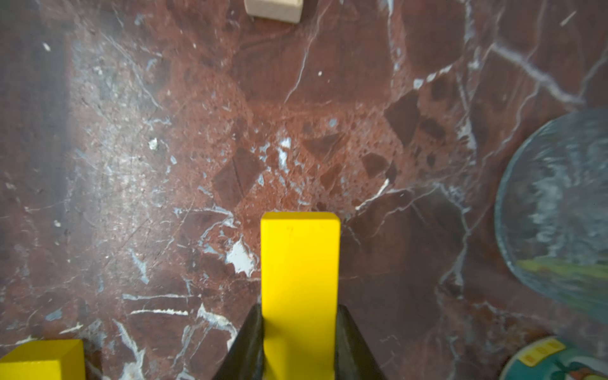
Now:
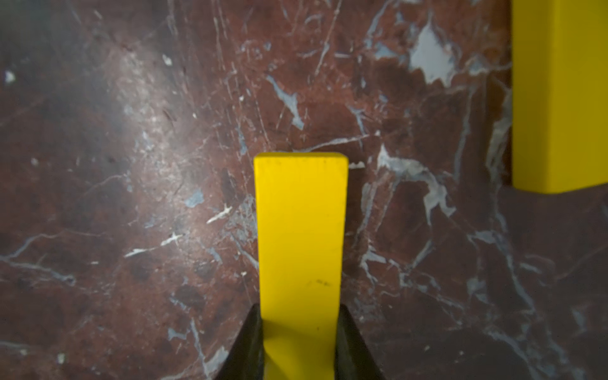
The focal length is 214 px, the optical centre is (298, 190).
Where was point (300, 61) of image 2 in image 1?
[153, 243]
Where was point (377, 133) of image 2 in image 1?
[199, 295]
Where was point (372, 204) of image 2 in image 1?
[189, 340]
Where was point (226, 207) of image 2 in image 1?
[78, 324]
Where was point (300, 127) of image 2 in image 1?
[146, 282]
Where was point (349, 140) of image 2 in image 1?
[179, 296]
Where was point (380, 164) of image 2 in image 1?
[199, 315]
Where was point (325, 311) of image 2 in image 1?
out of view
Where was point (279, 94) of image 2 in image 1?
[134, 260]
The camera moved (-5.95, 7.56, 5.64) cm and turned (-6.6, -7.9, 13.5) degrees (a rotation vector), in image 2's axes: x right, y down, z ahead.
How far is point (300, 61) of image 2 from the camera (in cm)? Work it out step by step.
In image 1: (153, 243)
Lens distortion: small, but non-square pixels can throw off triangulation
Depth ≈ 8.0 cm
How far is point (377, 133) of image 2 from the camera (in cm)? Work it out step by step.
In image 1: (199, 295)
Lens distortion: small, but non-square pixels can throw off triangulation
Depth ≈ 8.6 cm
